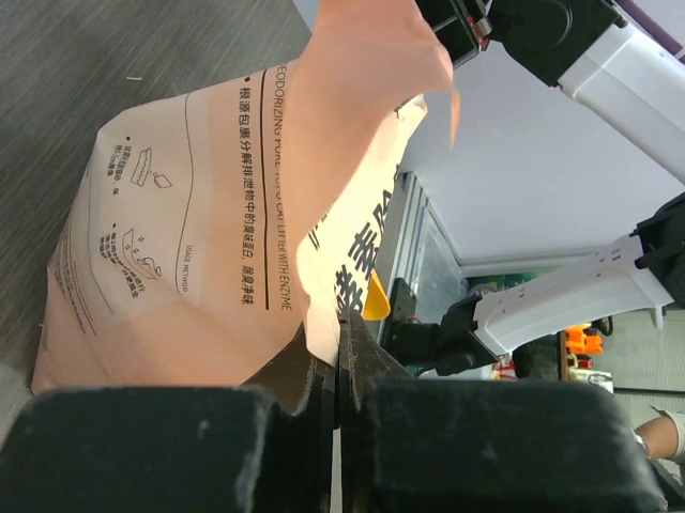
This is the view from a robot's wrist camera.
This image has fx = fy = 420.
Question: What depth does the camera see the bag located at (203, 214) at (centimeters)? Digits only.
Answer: 17.4

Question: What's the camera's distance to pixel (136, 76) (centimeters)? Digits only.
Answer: 30.9

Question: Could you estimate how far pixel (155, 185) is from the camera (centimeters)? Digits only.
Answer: 18.6

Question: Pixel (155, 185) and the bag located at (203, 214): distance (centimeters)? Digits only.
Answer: 3.1

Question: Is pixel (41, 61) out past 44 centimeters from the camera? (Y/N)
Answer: N.

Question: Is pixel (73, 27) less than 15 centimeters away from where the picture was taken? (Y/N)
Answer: N.

